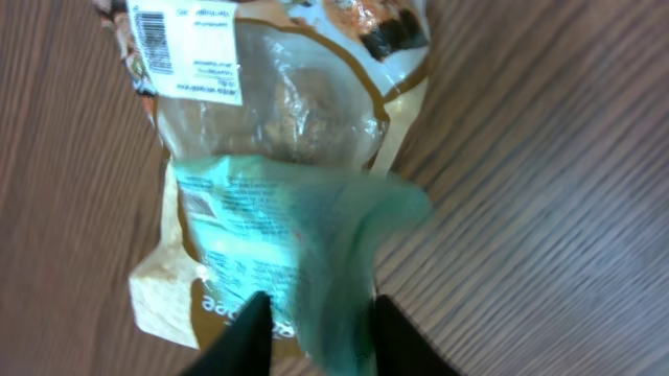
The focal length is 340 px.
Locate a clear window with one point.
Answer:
[283,116]

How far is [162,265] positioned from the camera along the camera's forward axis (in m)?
0.195

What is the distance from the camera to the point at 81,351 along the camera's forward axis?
271mm

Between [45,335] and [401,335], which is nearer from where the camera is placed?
[401,335]

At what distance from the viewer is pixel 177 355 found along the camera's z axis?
249 millimetres

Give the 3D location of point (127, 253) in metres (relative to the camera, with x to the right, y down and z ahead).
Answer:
(-0.138, 0.045, 0.228)

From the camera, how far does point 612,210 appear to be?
156mm

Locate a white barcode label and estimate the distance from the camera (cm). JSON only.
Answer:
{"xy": [155, 41], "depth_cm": 14.0}

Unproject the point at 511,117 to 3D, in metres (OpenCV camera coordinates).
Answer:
(0.082, -0.032, 0.154)

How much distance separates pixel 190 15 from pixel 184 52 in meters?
0.015

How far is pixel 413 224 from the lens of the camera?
0.589 ft

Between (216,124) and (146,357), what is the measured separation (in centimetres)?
21.6

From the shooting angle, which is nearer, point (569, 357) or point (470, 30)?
point (470, 30)

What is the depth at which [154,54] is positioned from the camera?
143 mm

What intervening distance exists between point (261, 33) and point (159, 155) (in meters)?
0.110

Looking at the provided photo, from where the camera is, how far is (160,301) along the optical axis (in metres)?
0.192

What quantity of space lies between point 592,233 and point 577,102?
6.3 cm

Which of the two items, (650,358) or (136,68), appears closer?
(136,68)

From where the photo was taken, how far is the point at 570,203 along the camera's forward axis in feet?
0.523
